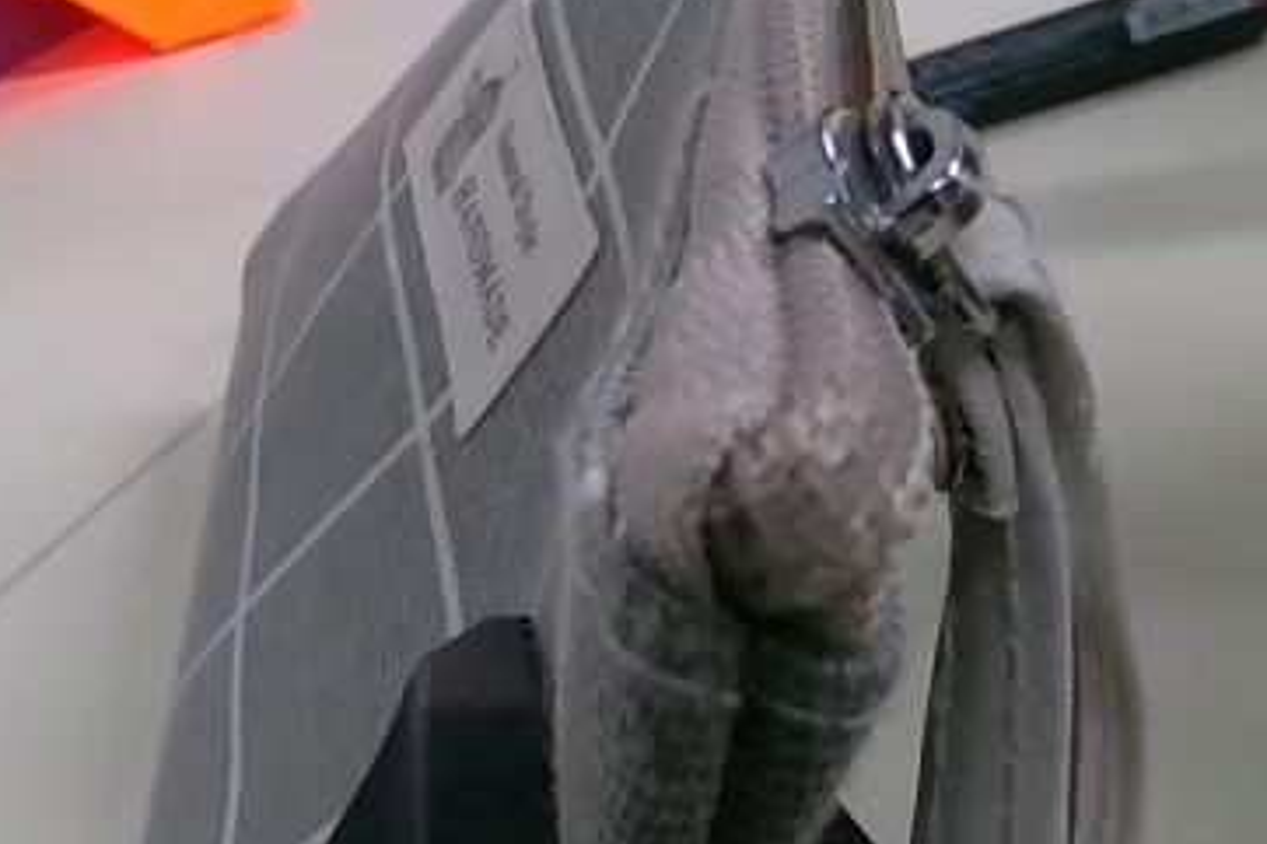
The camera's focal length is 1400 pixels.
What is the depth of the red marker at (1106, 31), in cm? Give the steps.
Real size ~ 1.8 cm
Edge pixels: (1097, 1), (1124, 85)
Apparent size = sqrt((1124 - 1097)**2 + (85 - 1)**2) = 88 px
Distance from the camera = focal length * real size / apparent size = 1400 * 1.8 / 88 = 28.6 cm
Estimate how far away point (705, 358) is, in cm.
6.3
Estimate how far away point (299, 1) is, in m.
0.578
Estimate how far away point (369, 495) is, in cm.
15.5
